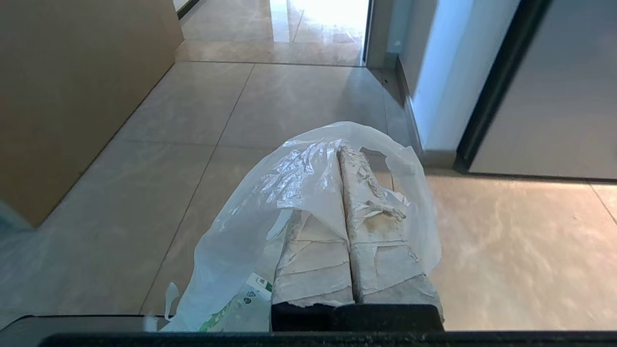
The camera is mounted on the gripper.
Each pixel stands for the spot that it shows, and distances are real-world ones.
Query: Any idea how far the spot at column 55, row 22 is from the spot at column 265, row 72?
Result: It's about 30.8in.
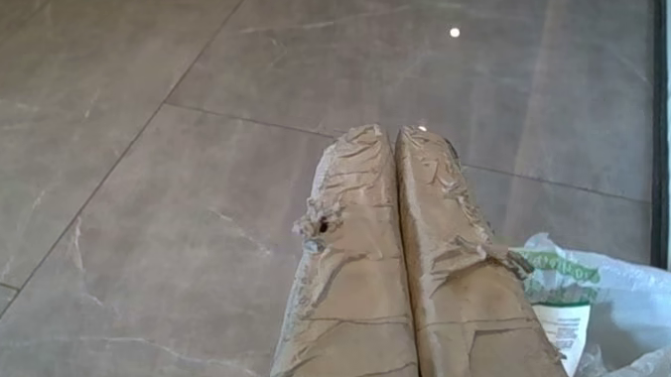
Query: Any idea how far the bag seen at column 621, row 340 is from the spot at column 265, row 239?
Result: It's about 19.0in.
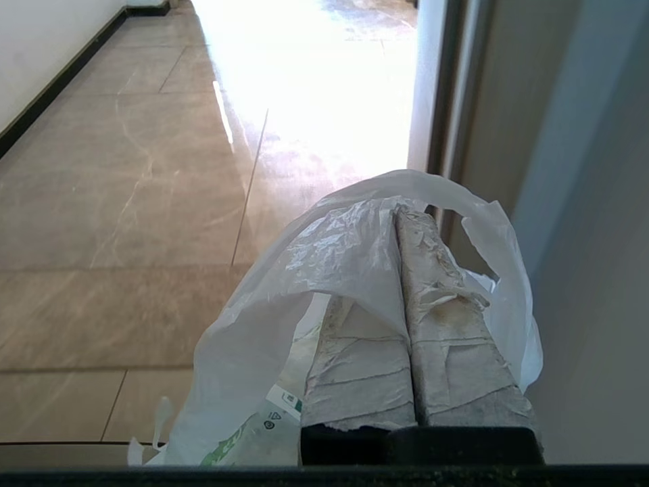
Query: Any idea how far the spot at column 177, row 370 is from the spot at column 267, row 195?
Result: It's about 19.7in.
